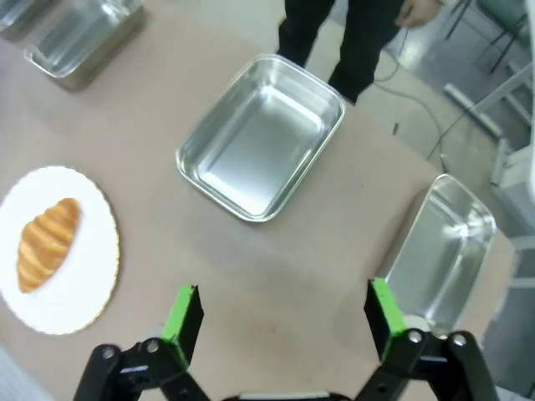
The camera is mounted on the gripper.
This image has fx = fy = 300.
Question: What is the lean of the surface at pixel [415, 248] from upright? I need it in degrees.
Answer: 89

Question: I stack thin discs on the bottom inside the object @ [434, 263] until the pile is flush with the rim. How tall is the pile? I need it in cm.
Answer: 5

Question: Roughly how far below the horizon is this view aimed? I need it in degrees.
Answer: 78

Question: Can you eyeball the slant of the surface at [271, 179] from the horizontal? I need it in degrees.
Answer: 4

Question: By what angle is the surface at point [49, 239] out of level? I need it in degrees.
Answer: 20

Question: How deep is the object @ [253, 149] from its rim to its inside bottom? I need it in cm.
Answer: 5

